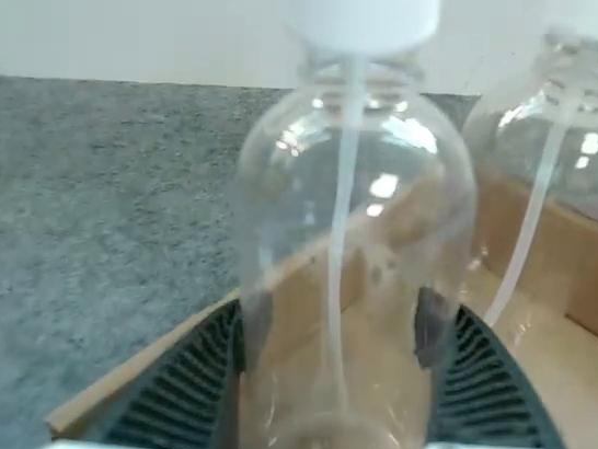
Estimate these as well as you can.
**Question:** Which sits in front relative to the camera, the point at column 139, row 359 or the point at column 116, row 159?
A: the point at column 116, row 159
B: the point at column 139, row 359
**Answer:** B

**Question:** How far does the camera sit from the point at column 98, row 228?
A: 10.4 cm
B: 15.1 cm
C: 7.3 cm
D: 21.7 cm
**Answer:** D

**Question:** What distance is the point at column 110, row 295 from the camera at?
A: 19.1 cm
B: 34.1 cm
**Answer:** A

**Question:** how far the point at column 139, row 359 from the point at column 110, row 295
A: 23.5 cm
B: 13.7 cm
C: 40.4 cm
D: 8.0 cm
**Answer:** D

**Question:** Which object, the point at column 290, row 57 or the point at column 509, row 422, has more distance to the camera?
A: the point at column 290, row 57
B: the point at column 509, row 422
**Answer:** A

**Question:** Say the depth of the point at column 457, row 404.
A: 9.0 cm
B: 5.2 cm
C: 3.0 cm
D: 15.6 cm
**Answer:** A

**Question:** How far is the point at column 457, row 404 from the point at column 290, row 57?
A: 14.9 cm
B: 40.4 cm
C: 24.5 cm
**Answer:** C

